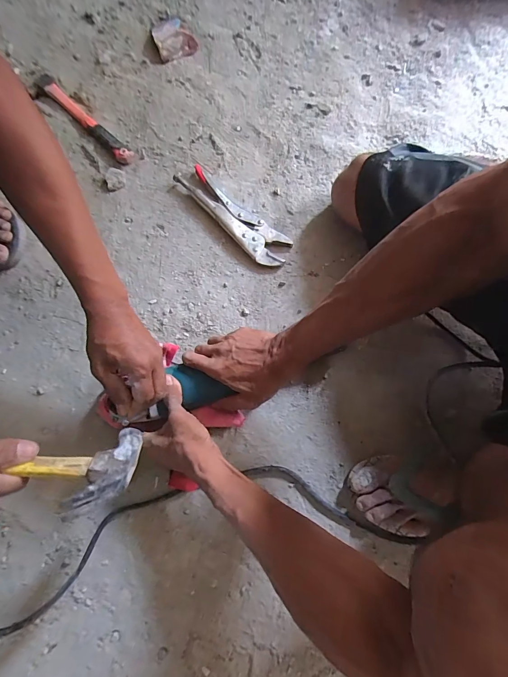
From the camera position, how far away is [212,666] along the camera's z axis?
419mm

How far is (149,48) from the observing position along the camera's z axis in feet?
2.183

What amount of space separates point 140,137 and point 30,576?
0.693 metres

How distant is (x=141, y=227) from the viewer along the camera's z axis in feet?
1.893

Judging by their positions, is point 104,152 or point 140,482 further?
point 104,152

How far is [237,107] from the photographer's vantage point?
62.9 centimetres

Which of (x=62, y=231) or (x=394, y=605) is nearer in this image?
(x=394, y=605)

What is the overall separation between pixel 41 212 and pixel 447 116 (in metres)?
0.679

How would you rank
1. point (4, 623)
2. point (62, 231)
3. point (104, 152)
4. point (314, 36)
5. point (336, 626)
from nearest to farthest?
point (336, 626) → point (62, 231) → point (4, 623) → point (104, 152) → point (314, 36)

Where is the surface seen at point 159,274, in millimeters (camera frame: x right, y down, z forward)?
(-150, -103, 555)

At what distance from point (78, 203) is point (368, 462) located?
1.497 feet

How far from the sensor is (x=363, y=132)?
0.612 m

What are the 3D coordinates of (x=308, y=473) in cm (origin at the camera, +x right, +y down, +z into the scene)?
(7.3, 18.1, 46.7)

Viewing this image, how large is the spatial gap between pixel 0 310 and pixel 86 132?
1.127 ft

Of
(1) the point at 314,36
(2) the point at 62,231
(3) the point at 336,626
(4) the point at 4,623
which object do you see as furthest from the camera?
(1) the point at 314,36

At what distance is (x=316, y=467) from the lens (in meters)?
0.470

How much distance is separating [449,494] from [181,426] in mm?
320

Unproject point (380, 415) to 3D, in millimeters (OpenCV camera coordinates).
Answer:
(174, 106, 476)

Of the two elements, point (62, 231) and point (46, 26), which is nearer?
point (62, 231)

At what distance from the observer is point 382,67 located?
64.9 centimetres

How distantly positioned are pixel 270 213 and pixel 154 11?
0.513 m

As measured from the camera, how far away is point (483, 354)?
0.507 meters

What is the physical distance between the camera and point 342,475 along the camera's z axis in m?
0.466
